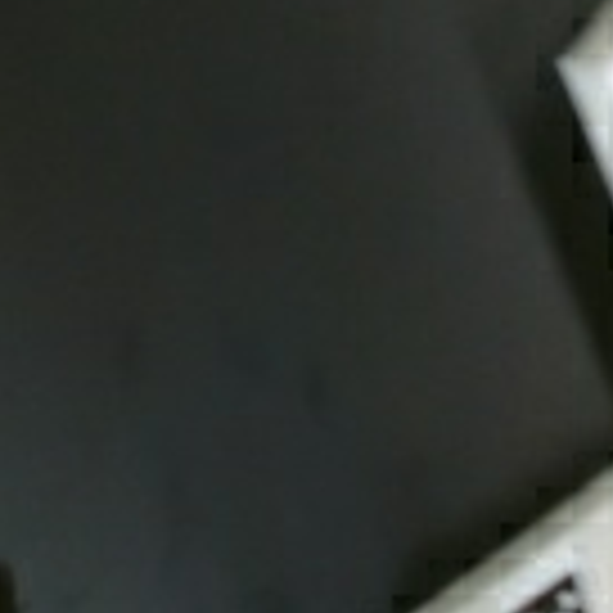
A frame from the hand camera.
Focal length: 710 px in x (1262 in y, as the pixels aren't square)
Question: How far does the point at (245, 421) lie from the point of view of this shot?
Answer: 0.205 meters.

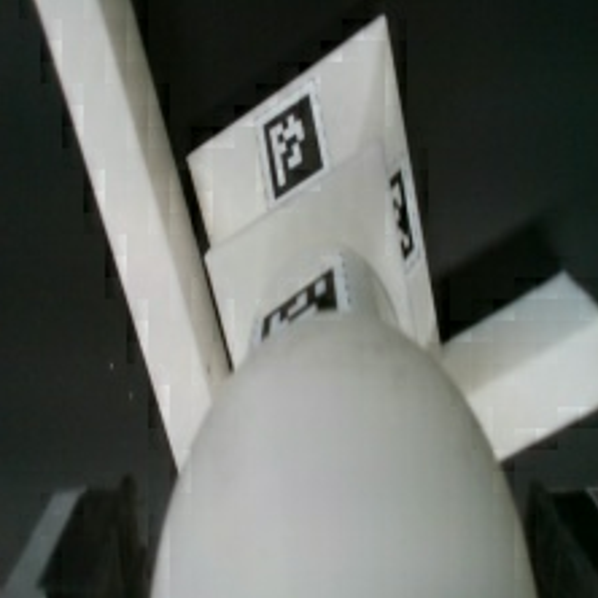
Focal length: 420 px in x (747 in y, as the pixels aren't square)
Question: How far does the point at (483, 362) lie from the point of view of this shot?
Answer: 0.176 meters.

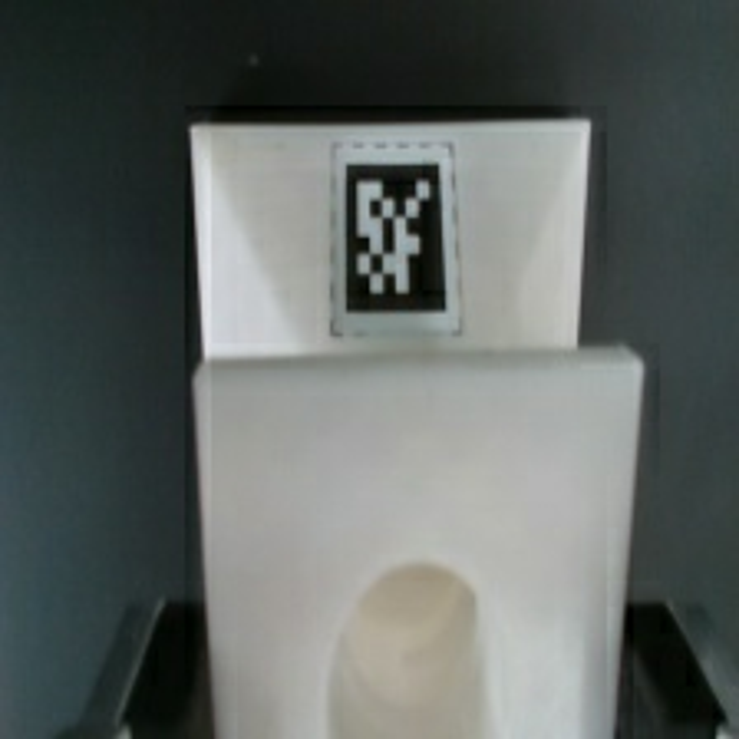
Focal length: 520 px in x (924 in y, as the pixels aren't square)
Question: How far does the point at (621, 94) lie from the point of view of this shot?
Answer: 0.122 meters.

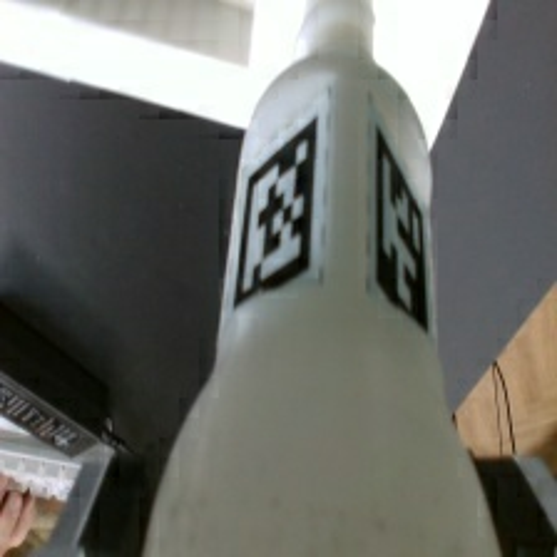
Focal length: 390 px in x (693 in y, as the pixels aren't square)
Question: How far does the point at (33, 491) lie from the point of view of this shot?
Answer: 0.452 meters.

